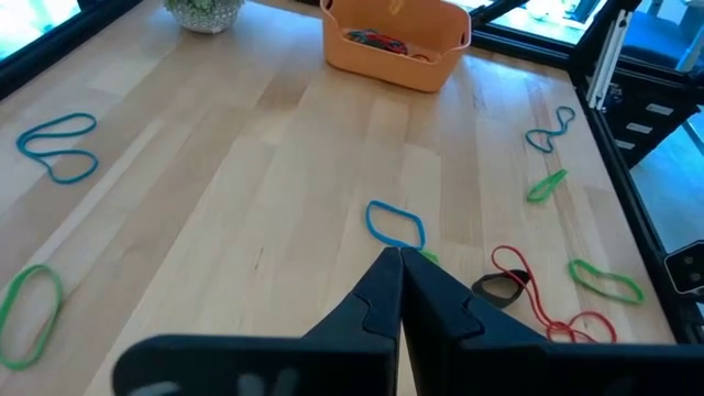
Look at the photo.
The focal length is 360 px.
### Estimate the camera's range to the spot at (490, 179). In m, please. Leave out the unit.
0.423

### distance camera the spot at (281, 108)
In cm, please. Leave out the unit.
43.9

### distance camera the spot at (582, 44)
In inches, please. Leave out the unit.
24.0

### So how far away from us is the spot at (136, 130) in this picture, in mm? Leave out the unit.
377

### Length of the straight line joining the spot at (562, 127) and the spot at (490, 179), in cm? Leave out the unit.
19.4

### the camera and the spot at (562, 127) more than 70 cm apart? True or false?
False

